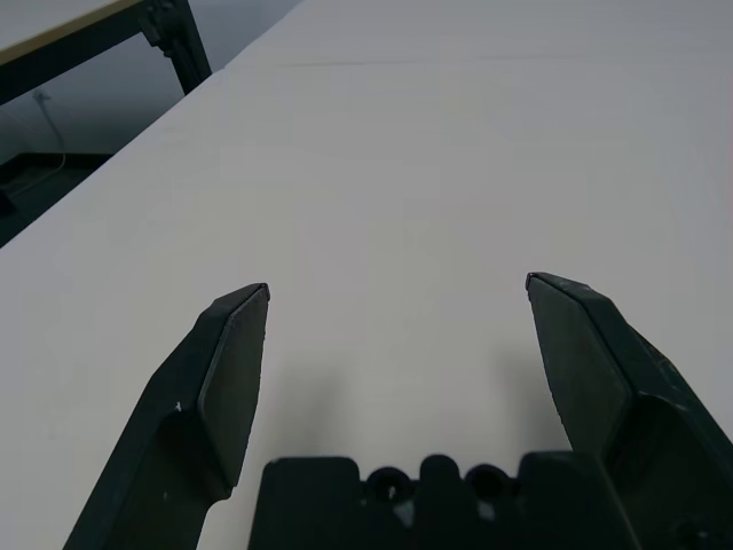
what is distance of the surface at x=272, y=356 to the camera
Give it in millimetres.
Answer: 172
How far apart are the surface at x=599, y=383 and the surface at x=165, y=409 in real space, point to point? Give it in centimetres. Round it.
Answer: 8
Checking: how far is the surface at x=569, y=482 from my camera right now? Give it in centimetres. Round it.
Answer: 6
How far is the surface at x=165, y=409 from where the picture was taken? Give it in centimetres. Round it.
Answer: 8
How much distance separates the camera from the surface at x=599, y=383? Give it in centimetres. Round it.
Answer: 8
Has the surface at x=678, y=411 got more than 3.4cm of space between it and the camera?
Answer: Yes
